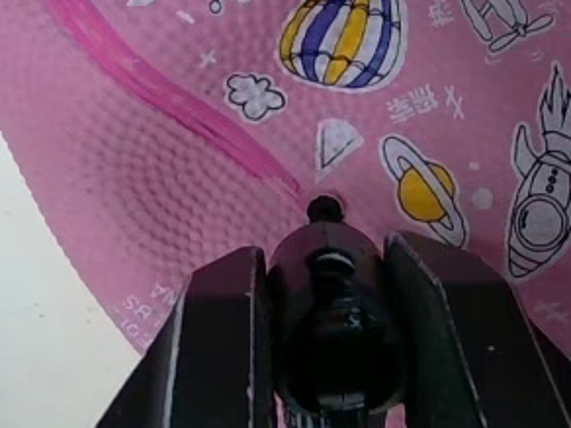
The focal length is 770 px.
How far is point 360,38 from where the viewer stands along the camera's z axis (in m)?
0.128

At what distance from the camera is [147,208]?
0.119 meters

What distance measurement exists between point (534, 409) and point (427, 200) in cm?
4.7

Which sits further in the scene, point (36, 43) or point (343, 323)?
point (36, 43)

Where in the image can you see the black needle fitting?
(333, 342)

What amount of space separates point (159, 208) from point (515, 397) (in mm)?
67

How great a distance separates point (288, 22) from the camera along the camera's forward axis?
0.120 m

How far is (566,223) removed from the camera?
10.0 cm

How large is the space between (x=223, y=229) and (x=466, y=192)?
3.7cm

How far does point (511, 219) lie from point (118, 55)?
65 millimetres

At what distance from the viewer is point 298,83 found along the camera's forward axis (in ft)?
0.387

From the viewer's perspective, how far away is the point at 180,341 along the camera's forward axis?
75 mm

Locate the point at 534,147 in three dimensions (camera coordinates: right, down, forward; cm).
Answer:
(3.7, -1.0, 11.6)

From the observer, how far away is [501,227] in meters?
0.104

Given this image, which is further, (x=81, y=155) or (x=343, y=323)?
(x=81, y=155)

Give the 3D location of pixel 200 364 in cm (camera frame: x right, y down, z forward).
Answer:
(-0.8, 1.4, 7.2)

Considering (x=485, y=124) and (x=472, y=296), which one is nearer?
(x=472, y=296)

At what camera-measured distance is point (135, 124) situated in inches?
4.86
